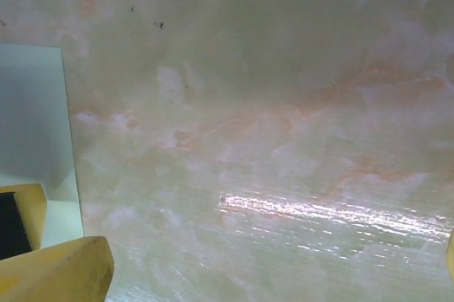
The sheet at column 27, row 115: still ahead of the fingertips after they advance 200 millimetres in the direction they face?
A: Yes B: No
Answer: B
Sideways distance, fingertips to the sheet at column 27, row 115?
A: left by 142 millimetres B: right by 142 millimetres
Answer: A
